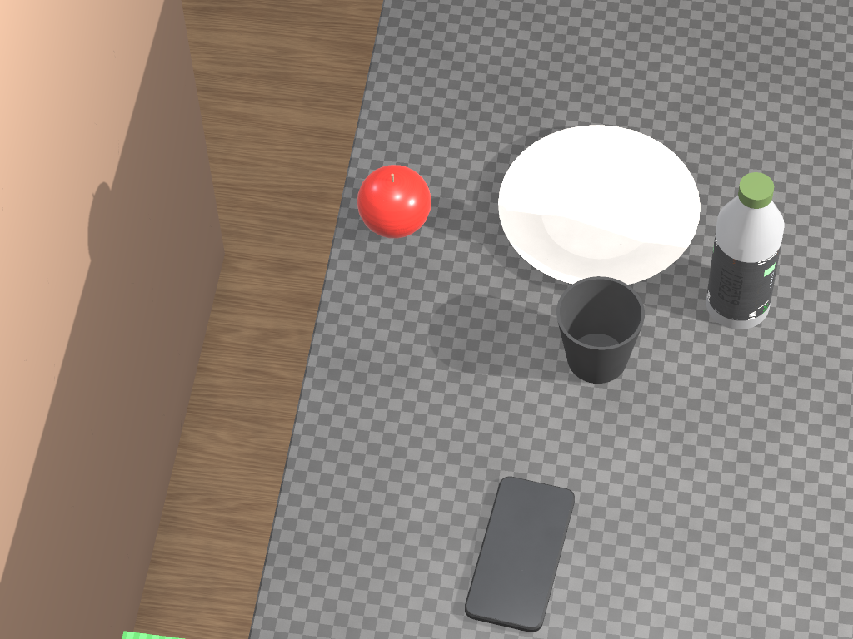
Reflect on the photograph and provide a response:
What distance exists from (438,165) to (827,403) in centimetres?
44.9

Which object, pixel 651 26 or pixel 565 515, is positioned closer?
pixel 565 515

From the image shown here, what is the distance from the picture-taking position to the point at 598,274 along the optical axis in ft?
6.992

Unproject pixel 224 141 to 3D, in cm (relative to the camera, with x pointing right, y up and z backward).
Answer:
(-28.3, 25.0, -318.2)

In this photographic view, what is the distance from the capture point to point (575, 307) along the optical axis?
206.8 centimetres

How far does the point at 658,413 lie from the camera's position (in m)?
2.061

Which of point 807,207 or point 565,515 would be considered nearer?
point 565,515

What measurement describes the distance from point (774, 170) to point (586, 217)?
19.3 centimetres

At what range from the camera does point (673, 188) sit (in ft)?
7.168

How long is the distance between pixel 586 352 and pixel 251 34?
140.0 cm

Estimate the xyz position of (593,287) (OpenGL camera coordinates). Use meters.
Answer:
(0.151, 0.029, -2.059)

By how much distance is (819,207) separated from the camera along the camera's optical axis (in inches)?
85.93

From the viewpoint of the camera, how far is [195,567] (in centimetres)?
281.4

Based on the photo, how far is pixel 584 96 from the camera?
2265 millimetres

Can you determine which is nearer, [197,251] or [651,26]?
[651,26]

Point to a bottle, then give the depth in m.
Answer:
(745,255), 2.009 m

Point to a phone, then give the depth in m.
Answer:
[520,554], 1.976 m

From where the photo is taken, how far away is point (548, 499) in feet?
6.577

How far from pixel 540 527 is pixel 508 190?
14.28 inches
